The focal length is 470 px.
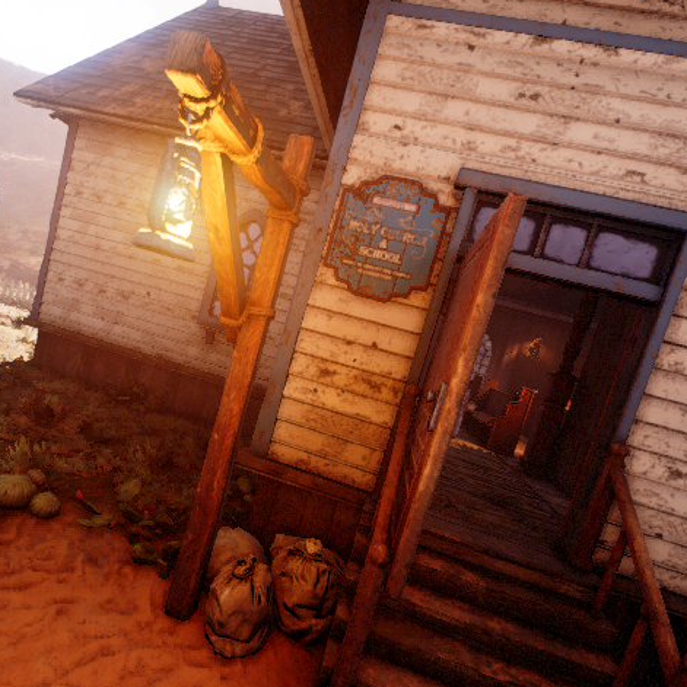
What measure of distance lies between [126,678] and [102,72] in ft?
35.4

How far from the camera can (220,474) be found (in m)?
3.07

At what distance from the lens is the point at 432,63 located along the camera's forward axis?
4.15 metres

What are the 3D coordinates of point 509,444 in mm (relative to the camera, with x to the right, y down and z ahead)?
(3052, 1911, 8934)

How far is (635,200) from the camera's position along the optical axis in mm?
3976

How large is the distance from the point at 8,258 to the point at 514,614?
30675 millimetres

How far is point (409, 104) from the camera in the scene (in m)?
4.17

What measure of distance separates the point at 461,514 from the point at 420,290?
2098mm

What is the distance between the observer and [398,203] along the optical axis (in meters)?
4.13

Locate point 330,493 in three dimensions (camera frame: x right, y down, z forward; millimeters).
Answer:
(-128, 1341, 4050)

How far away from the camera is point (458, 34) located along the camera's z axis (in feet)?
13.6

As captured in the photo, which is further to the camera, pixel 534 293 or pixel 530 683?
pixel 534 293

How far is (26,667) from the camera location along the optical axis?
7.53 feet

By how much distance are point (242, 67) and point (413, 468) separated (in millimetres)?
10322

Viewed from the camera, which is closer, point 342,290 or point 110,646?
point 110,646

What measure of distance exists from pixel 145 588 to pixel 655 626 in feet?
10.9

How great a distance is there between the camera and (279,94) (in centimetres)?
948

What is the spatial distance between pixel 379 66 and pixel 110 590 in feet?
15.5

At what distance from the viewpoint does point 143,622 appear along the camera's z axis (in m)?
2.93

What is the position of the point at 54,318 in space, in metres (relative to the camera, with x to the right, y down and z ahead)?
(-5.72, -0.48, 8.76)

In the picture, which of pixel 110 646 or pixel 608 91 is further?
pixel 608 91

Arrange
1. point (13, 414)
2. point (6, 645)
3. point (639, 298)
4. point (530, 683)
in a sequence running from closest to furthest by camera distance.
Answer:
point (6, 645)
point (530, 683)
point (639, 298)
point (13, 414)

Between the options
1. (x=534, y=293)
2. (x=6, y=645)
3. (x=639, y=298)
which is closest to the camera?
(x=6, y=645)
